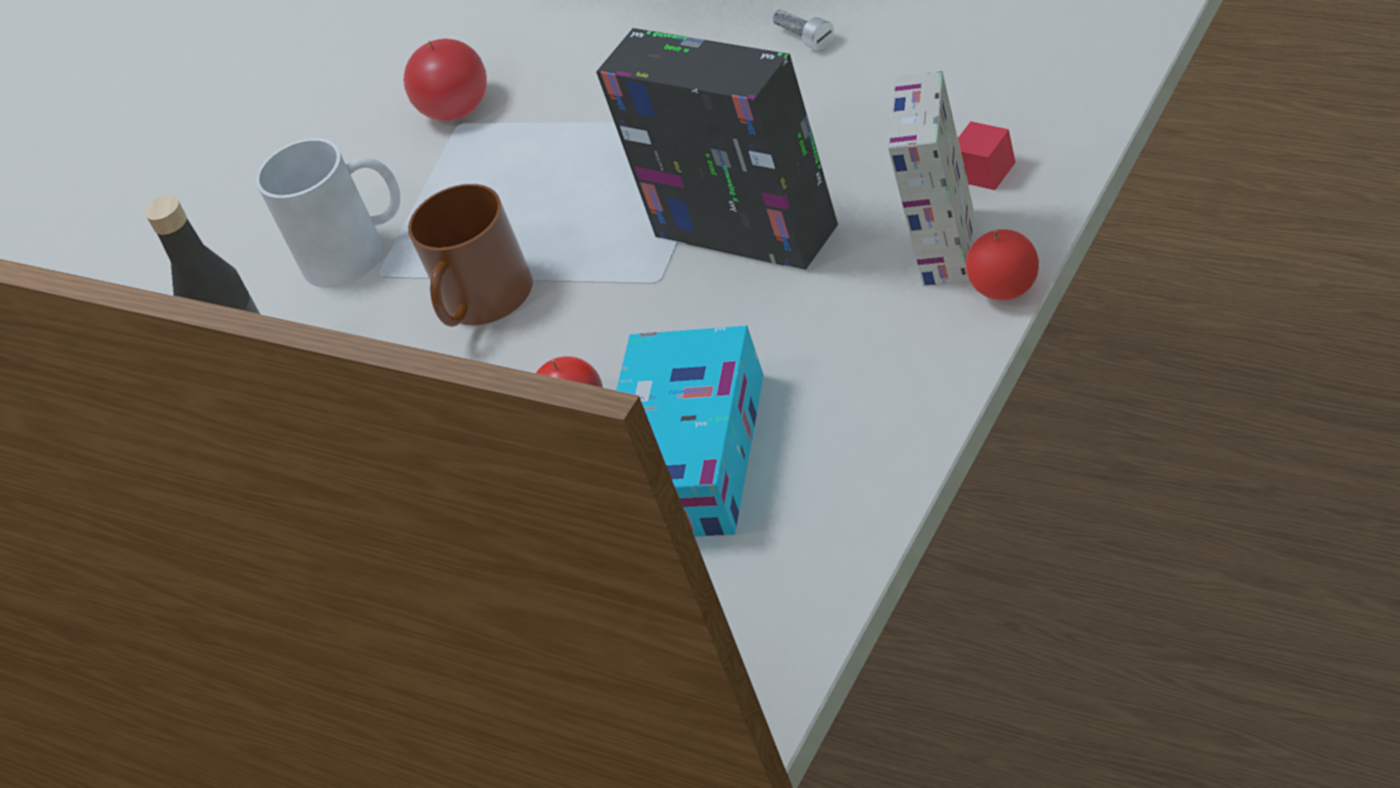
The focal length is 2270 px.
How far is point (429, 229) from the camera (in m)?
2.038
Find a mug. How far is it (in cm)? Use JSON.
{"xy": [474, 266], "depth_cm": 198.6}
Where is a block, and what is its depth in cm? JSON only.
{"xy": [986, 154], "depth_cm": 196.3}
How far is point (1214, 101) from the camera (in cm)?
339.2
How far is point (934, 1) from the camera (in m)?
2.199
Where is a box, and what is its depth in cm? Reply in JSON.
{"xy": [931, 177], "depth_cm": 183.6}
